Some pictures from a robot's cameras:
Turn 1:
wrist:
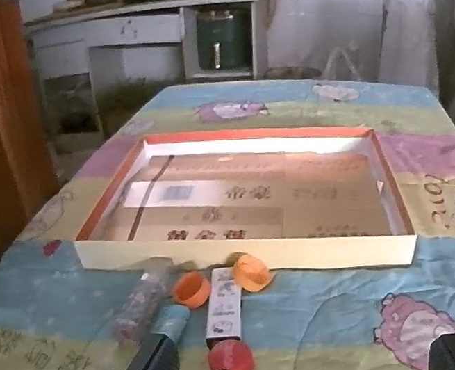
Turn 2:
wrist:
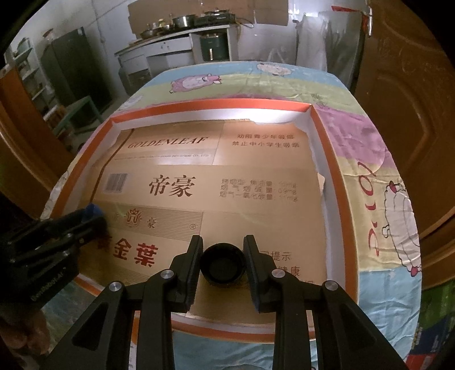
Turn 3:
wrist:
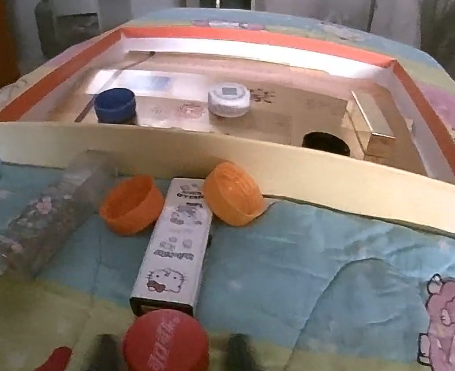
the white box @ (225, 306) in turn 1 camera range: 31 cm
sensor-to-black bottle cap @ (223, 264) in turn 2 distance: 11 cm
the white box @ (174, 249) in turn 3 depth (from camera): 14 cm
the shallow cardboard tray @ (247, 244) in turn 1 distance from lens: 34 cm
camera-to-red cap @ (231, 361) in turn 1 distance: 27 cm
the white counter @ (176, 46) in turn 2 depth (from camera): 109 cm
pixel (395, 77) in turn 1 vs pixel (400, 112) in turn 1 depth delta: 90 cm
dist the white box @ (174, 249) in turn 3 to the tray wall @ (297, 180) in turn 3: 7 cm
